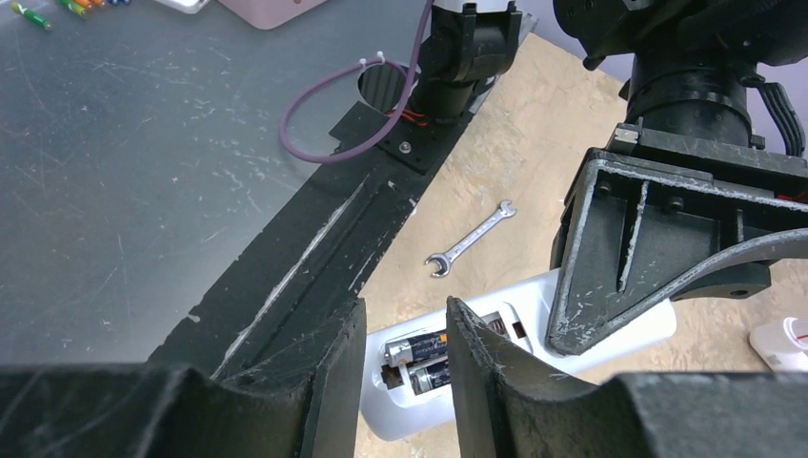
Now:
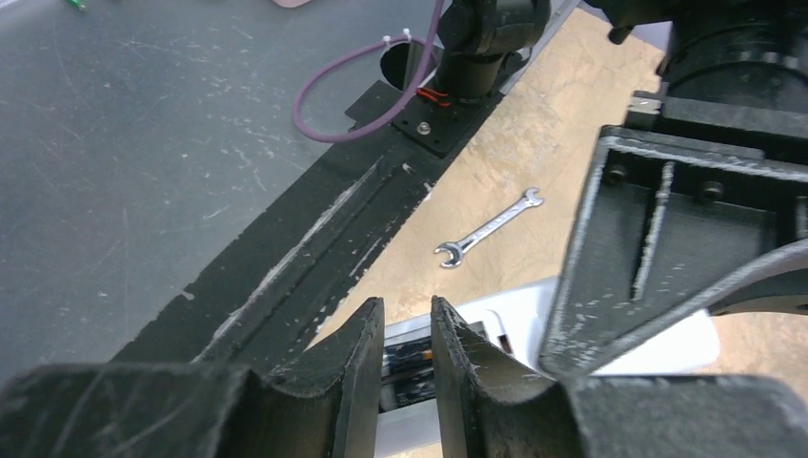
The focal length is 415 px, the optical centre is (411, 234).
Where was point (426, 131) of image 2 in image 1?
[407, 149]
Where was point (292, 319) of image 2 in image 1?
[298, 334]
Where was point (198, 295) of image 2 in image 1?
[204, 317]
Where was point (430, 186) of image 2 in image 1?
[414, 202]
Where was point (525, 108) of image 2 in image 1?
[493, 126]
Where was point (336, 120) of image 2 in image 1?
[322, 141]
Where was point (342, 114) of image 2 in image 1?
[327, 135]
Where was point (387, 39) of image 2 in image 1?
[363, 62]
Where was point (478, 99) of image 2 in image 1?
[452, 119]
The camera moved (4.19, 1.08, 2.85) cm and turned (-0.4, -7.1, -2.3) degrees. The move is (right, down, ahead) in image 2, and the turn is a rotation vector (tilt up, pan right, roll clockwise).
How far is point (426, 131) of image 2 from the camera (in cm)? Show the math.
In image 1: (407, 149)
Lens distortion: small
Corrected for the turn = (407, 149) rotated by (0.4, 7.1, 2.3) degrees = (462, 146)
Shift in x = 462 - 426 = 36 px
Pixels from centre = 462 - 411 = 51 px
Depth = (focal length * move right - pixels from centre * move ahead) / shift = (415 * 4.19 - 51 * 2.85) / 36 = (1738.85 - 145.35) / 36 = 1593.5 / 36 = 44.3 cm
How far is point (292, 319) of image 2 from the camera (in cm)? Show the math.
In image 1: (298, 334)
Lens distortion: small
Corrected for the turn = (298, 334) rotated by (0.4, 7.1, 2.3) degrees = (348, 325)
Shift in x = 348 - 292 = 56 px
Pixels from centre = 348 - 411 = -63 px
Depth = (focal length * move right - pixels from centre * move ahead) / shift = (415 * 4.19 - (-63) * 2.85) / 56 = (1738.85 - (-179.55)) / 56 = 1918.4 / 56 = 34.3 cm
